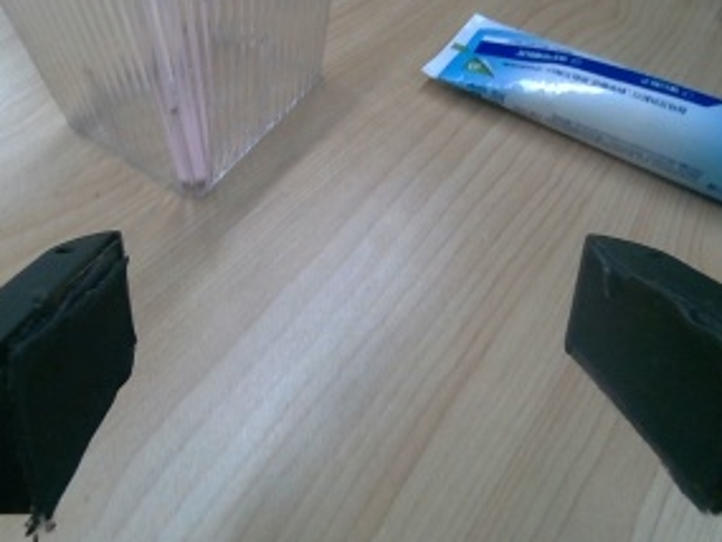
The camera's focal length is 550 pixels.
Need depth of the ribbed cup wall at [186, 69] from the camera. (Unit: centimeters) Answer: 17.3 cm
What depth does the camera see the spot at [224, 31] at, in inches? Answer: 7.1 in
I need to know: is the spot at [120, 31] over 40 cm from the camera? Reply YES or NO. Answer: NO
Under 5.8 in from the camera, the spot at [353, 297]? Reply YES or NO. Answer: NO
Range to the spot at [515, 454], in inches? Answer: 7.4 in
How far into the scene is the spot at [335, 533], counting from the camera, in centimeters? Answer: 17.0 cm
